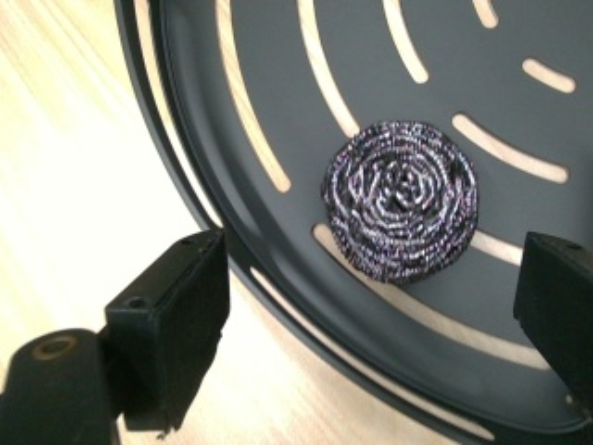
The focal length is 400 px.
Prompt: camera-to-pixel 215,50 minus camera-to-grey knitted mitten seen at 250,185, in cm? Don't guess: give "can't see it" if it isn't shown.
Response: can't see it

Prompt: Straight-line distance, pixel 302,102 to pixel 330,360, in cm?
Response: Approx. 11.5 cm

Prompt: Order the steel wool scrubber and pixel 428,406 by distance to the camera: which is closest? Don't guess: give "can't see it" if it isn't shown.
Response: The steel wool scrubber

Prompt: distance the tray floor seen at 553,36 and pixel 128,65
Answer in cm. Don't guess: give "can't see it" if it isn't shown.
Response: Approx. 18.3 cm

